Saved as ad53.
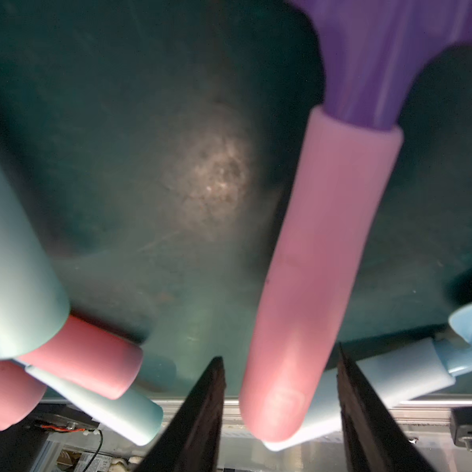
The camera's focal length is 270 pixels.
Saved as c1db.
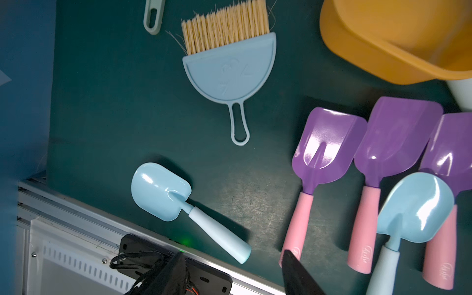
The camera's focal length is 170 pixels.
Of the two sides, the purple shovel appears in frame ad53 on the right.
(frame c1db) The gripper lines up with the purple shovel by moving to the right.
